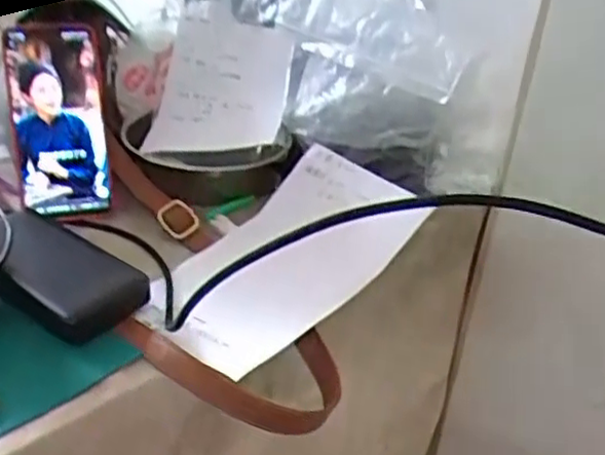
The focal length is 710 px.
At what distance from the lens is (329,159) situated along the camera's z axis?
2.081ft

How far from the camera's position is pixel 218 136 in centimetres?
69.9

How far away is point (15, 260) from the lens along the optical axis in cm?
51.5

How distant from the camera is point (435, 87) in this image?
0.557 m

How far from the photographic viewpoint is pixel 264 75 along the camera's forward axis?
2.350ft

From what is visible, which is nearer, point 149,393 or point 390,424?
point 149,393

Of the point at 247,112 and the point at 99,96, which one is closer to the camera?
the point at 99,96

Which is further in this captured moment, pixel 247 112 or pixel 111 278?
pixel 247 112

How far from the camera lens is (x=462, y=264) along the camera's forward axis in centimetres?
68.4

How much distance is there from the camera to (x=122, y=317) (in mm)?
482

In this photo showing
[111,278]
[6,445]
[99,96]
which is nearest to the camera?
[6,445]

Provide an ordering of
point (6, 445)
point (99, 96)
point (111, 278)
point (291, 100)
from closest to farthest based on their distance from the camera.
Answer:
point (6, 445), point (111, 278), point (99, 96), point (291, 100)

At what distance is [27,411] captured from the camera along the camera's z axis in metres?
0.418

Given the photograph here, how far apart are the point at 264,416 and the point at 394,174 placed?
0.283 meters

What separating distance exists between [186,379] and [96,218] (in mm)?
215

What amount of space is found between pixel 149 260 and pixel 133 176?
0.093 meters

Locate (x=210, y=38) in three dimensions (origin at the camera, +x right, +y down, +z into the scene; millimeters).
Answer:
(-97, -198, 741)

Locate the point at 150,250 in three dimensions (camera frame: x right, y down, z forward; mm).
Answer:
(-127, 19, 585)

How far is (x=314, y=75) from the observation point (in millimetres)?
654

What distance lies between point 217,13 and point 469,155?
305 mm

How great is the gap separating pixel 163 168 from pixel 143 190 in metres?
0.028

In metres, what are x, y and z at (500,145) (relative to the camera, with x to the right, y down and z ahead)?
(0.193, -0.080, 0.693)

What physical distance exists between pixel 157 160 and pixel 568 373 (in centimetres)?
44.3
